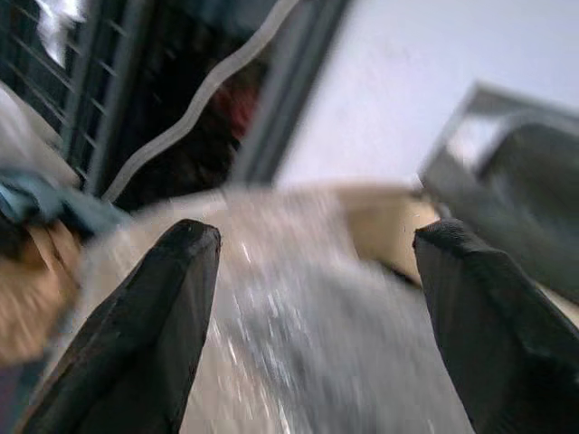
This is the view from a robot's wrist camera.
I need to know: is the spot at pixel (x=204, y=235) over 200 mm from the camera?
no

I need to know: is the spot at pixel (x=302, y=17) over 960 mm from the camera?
no

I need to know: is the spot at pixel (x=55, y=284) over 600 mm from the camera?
no

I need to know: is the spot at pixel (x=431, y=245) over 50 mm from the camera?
yes

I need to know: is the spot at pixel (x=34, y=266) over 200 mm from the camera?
yes

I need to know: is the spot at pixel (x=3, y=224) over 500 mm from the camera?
no

